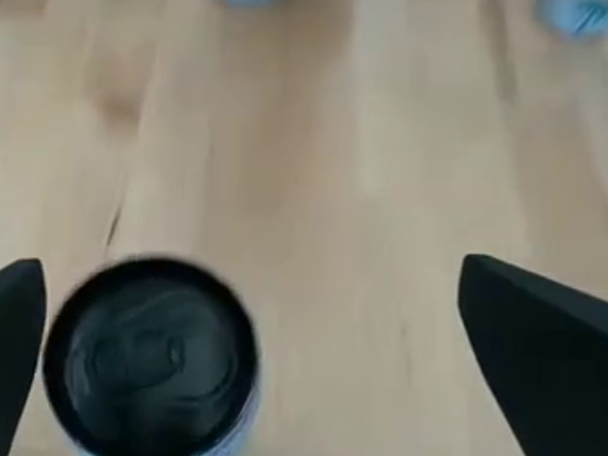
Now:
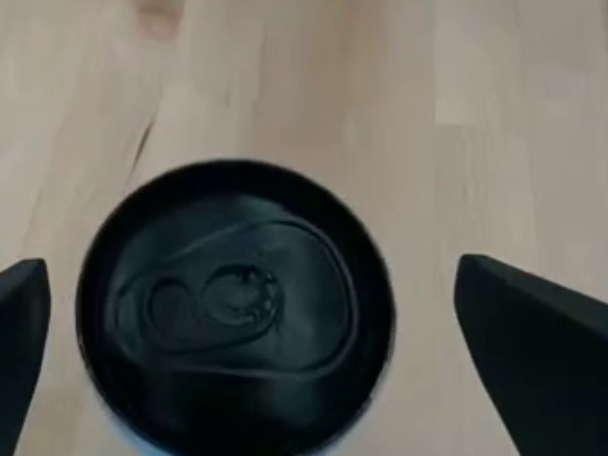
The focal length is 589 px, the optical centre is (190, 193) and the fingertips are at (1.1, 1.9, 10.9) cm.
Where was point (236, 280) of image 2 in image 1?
[152, 340]
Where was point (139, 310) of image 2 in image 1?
[87, 365]
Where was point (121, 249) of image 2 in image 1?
[74, 324]
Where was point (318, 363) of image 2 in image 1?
[209, 393]
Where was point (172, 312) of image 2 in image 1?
[109, 363]
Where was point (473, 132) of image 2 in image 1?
[392, 199]
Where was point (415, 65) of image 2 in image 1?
[341, 143]
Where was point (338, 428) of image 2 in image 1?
[221, 432]
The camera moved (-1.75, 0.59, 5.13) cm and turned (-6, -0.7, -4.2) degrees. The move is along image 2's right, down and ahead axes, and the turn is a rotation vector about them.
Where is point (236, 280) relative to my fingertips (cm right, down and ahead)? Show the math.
Same point in image 1: (152, 340)
Lens distortion: small
Without the rotation = (152, 340) rotated by (6, 0.7, 4.2) degrees = (152, 273)
Shift in x = 152 - 236 = -84 px
Pixels from centre = 152 - 190 = -38 px
Depth = (focal length · move right - pixels from centre · move ahead) / shift = (589 · (-1.75) - (-38) · 5.13) / (-84) = (-1030.75 - (-194.94)) / (-84) = -835.81 / (-84) = 10.0 cm
Right of the camera = (x - centre x) · depth / focal length = (236 - 190) · 10.0 / 589 = 0.8 cm
Down from the camera = (y - centre y) · depth / focal length = (280 - 193) · 10.0 / 589 = 1.5 cm
From the fingertips = (right, down, depth) - fingertips = (0.8, 1.5, 10.0) - (1.1, 1.9, 10.9) = (-0.3, -0.4, -0.9) cm
Would closing now pinch that exact spot? yes
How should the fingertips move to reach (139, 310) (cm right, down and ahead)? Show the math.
Same point in image 1: (87, 365)
Lens distortion: small
Without the rotation = (87, 365) rotated by (6, 0.7, 4.2) degrees = (87, 292)
Shift in x = 87 - 139 = -52 px
Pixels from centre = 87 - 190 = -103 px
Depth = (focal length · move right - pixels from centre · move ahead) / shift = (589 · (-1.75) - (-103) · 5.13) / (-52) = (-1030.75 - (-528.39)) / (-52) = -502.36 / (-52) = 9.7 cm
Right of the camera = (x - centre x) · depth / focal length = (139 - 190) · 9.7 / 589 = -0.8 cm
Down from the camera = (y - centre y) · depth / focal length = (310 - 193) · 9.7 / 589 = 1.9 cm
From the fingertips = (right, down, depth) - fingertips = (-0.8, 1.9, 9.7) - (1.1, 1.9, 10.9) = (-1.9, 0.0, -1.2) cm
Would closing now pinch that exact spot? yes
